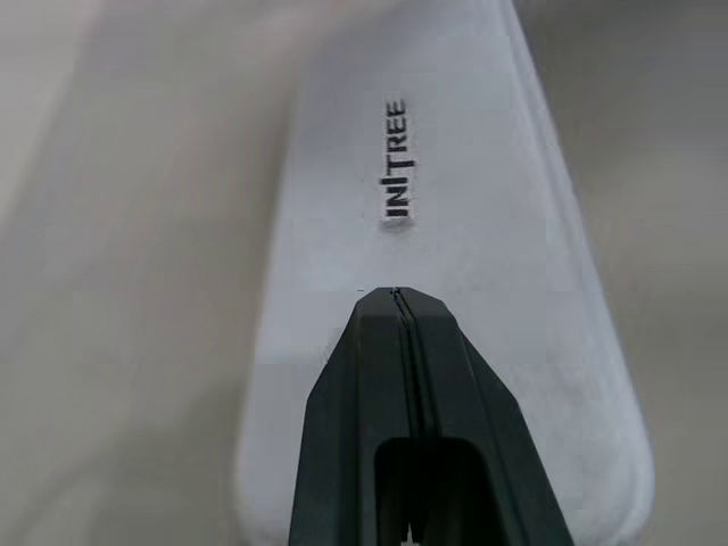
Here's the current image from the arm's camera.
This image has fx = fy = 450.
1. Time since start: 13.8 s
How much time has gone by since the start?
13.8 s
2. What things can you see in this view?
A black gripper, a pale rounded object with lettering, and a pale surface
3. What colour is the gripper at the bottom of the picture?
The gripper is black.
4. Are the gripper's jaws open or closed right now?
The gripper's jaws are closed.
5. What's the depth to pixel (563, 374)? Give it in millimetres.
87 millimeters
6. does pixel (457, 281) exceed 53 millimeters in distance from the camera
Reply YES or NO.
YES
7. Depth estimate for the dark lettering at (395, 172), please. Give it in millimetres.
120 millimeters
